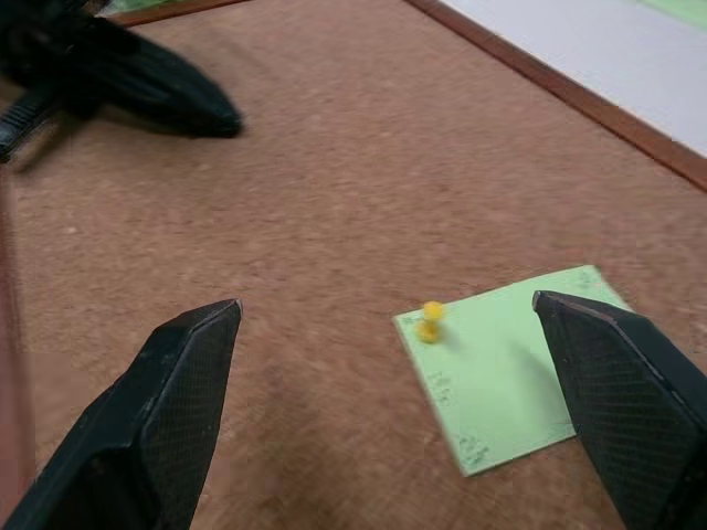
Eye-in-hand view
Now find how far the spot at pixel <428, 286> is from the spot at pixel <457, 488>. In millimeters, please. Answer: Around 64 millimeters.
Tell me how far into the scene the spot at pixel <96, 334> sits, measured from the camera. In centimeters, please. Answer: Around 13.8 centimeters.
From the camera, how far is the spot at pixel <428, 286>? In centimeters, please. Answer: Around 15.1 centimeters.
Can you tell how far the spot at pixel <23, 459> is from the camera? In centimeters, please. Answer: Around 11.5 centimeters.
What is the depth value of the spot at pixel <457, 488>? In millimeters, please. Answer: Around 112 millimeters.
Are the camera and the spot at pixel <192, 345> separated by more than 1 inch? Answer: Yes.
